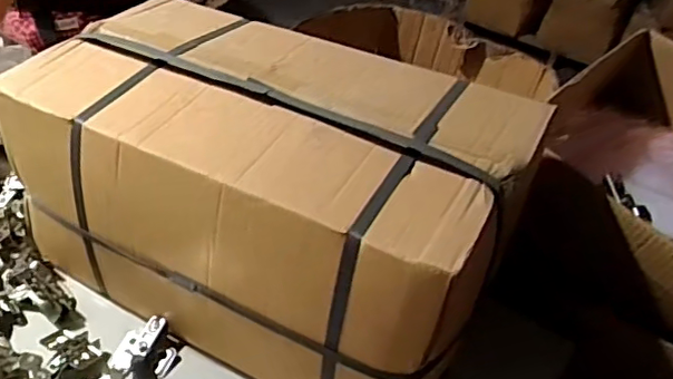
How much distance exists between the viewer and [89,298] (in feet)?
2.07

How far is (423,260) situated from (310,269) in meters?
0.09

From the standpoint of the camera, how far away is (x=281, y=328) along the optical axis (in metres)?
0.52

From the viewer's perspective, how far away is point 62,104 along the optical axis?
0.54 metres

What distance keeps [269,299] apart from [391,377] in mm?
112

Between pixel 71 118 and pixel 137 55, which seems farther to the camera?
pixel 137 55

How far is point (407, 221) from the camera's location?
1.513 ft

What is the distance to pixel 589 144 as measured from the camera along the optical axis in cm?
86.4

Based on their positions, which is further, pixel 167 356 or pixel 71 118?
pixel 167 356

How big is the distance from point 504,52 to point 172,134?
820mm

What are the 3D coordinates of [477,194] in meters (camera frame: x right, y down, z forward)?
(0.101, 0.004, 0.486)

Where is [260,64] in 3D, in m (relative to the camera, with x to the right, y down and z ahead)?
(-0.074, -0.120, 0.607)

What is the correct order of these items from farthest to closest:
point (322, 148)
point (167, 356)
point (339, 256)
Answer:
point (167, 356) > point (322, 148) > point (339, 256)

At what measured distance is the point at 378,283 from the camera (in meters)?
0.45

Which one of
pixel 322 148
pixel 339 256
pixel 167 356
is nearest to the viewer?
pixel 339 256

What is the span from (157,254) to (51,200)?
132 millimetres

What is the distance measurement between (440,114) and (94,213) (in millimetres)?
320

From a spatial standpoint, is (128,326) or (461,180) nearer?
(461,180)

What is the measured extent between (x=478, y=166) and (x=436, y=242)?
0.10 m

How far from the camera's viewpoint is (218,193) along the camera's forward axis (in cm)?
47.7

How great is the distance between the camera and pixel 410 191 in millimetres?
487

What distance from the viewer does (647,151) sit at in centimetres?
89.4

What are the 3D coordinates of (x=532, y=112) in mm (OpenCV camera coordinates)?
(171, -69, 605)
